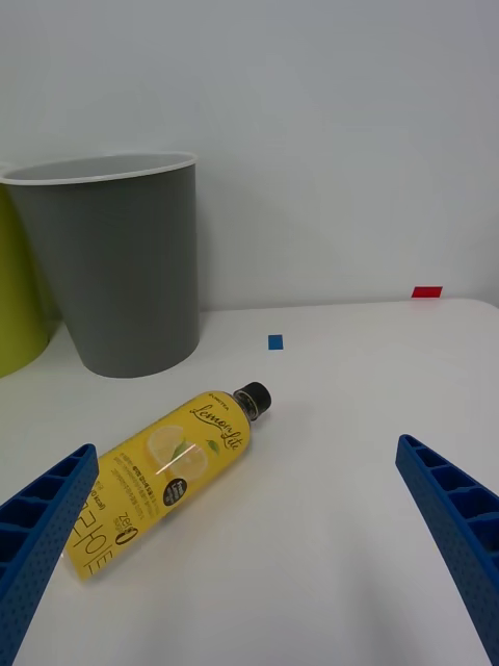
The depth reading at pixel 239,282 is 25 inches.
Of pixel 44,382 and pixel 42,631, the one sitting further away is pixel 44,382.
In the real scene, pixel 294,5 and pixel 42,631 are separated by 24 inches, point to point.
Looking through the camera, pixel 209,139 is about 20 inches away.
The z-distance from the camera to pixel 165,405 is 17 inches.
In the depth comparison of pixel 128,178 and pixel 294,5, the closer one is pixel 128,178.
